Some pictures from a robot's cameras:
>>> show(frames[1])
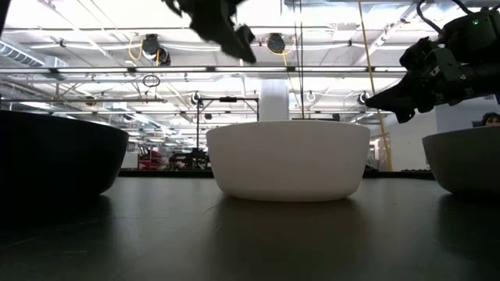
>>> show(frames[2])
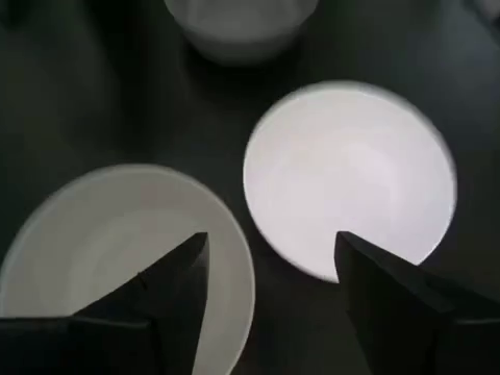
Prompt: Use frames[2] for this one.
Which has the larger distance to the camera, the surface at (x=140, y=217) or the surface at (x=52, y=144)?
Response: The surface at (x=52, y=144).

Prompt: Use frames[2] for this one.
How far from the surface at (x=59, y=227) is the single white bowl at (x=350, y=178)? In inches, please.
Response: ~9.5 inches.

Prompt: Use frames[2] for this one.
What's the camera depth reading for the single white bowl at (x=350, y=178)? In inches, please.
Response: ~12.2 inches.

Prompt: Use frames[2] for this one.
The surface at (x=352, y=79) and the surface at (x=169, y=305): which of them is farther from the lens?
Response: The surface at (x=352, y=79).

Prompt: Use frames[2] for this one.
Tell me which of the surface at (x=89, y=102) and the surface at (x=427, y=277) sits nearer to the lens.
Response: The surface at (x=427, y=277).

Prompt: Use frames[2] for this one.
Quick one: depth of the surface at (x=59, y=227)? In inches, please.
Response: ~9.1 inches.

